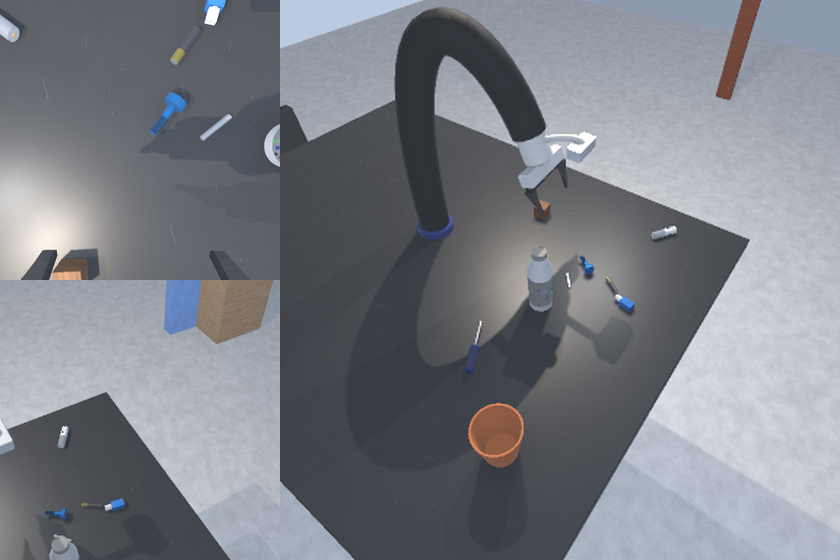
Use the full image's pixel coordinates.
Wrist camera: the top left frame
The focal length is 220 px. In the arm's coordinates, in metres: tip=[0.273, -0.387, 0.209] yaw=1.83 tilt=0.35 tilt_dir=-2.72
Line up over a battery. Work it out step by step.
Battery: at (185, 45)
Spot straight below the gripper: (132, 206)
Offset right in the picture: about 0.058 m
Offset up in the picture: about 0.188 m
Picture right, in the arm's axes = (cos(yaw), sin(yaw)) = (cos(1.83), sin(1.83)) = (-0.256, 0.967)
Picture up, in the arm's axes = (-sin(yaw), cos(yaw)) = (-0.967, -0.256)
Move = offset right * picture right + offset up * picture up = 0.058 * (-0.256, 0.967) + 0.188 * (-0.967, -0.256) = (-0.197, 0.008) m
Goal = tip + move = (0.273, -0.387) + (-0.197, 0.008) = (0.076, -0.379) m
Length of the move = sqrt((-0.197)^2 + 0.008^2) = 0.197 m
Lined up already (within 0.02 m)? 0.197 >= 0.02, so no
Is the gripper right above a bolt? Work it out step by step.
Bolt: at (173, 106)
Spot straight below the gripper: (132, 206)
Offset right in the picture: about 0.044 m
Offset up in the picture: about 0.119 m
Picture right, in the arm's axes = (cos(yaw), sin(yaw)) = (cos(1.83), sin(1.83)) = (-0.256, 0.967)
Picture up, in the arm's axes = (-sin(yaw), cos(yaw)) = (-0.967, -0.256)
Move = offset right * picture right + offset up * picture up = 0.044 * (-0.256, 0.967) + 0.119 * (-0.967, -0.256) = (-0.126, 0.012) m
Goal = tip + move = (0.273, -0.387) + (-0.126, 0.012) = (0.147, -0.375) m
Length of the move = sqrt((-0.126)^2 + 0.012^2) = 0.127 m
Lined up (within 0.02 m)? 0.127 >= 0.02, so no
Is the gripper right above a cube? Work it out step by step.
Cube: at (70, 279)
Spot straight below the gripper: (132, 206)
Offset right in the picture: about -0.069 m
Offset up in the picture: about -0.077 m
Picture right, in the arm's axes = (cos(yaw), sin(yaw)) = (cos(1.83), sin(1.83)) = (-0.256, 0.967)
Picture up, in the arm's axes = (-sin(yaw), cos(yaw)) = (-0.967, -0.256)
Move = offset right * picture right + offset up * picture up = -0.069 * (-0.256, 0.967) + (-0.077) * (-0.967, -0.256) = (0.092, -0.047) m
Goal = tip + move = (0.273, -0.387) + (0.092, -0.047) = (0.365, -0.434) m
Length of the move = sqrt(0.092^2 + (-0.047)^2) = 0.103 m
Lined up (within 0.02 m)? 0.103 >= 0.02, so no
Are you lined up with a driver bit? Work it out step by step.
Driver bit: at (216, 127)
Spot straight below the gripper: (132, 206)
Offset right in the picture: about 0.096 m
Offset up in the picture: about 0.097 m
Picture right, in the arm's axes = (cos(yaw), sin(yaw)) = (cos(1.83), sin(1.83)) = (-0.256, 0.967)
Picture up, in the arm's axes = (-sin(yaw), cos(yaw)) = (-0.967, -0.256)
Move = offset right * picture right + offset up * picture up = 0.096 * (-0.256, 0.967) + 0.097 * (-0.967, -0.256) = (-0.118, 0.068) m
Goal = tip + move = (0.273, -0.387) + (-0.118, 0.068) = (0.155, -0.319) m
Length of the move = sqrt((-0.118)^2 + 0.068^2) = 0.136 m
Lined up (within 0.02 m)? 0.136 >= 0.02, so no
